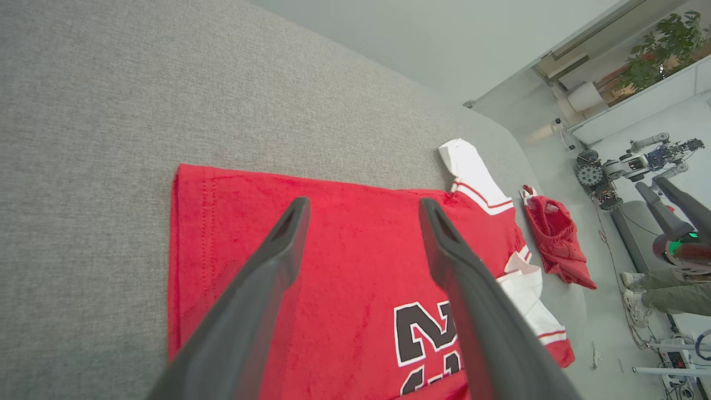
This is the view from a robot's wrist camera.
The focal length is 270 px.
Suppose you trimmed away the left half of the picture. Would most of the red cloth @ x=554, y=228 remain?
Yes.
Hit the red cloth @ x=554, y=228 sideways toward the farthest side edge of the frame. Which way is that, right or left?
Left.
